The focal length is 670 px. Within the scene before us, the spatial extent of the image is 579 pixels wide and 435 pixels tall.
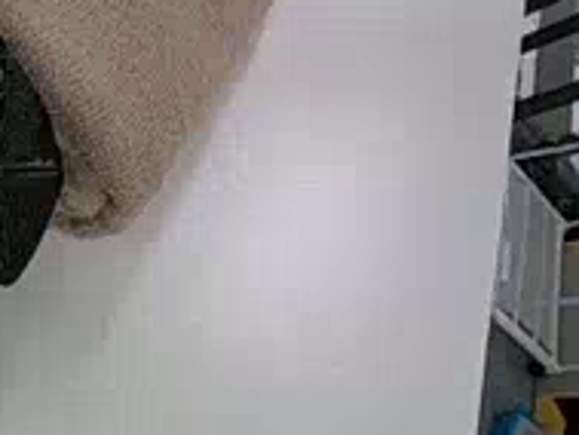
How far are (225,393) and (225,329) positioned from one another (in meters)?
0.03

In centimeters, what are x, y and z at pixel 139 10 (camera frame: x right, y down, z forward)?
(-5.8, -8.0, 25.2)

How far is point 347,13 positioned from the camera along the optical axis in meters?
0.39

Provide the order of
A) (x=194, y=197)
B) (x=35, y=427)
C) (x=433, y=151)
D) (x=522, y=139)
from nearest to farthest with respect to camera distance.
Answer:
(x=35, y=427) < (x=194, y=197) < (x=433, y=151) < (x=522, y=139)

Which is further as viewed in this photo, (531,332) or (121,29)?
(531,332)

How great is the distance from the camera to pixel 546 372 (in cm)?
212.8

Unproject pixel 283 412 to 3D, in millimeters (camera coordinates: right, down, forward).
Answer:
(-3, 83, 294)

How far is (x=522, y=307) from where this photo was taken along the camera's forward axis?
2016 mm

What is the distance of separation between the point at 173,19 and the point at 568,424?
211.0 centimetres

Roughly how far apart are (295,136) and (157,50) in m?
0.10

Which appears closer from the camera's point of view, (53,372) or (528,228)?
(53,372)

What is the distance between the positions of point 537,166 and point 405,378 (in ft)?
7.36

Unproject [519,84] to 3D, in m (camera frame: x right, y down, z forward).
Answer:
(0.873, -0.510, 2.507)

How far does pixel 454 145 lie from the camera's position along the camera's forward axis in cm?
44.4

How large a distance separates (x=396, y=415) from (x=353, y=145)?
0.14 meters

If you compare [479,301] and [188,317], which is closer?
[188,317]

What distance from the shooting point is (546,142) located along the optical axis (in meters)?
2.48

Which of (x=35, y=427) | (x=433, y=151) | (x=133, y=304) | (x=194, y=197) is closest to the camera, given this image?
(x=35, y=427)

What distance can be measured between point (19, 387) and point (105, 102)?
97 millimetres

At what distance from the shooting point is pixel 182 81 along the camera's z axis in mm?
261

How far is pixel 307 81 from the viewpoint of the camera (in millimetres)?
351

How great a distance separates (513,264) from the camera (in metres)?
2.03

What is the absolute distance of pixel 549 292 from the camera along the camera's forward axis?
7.124ft
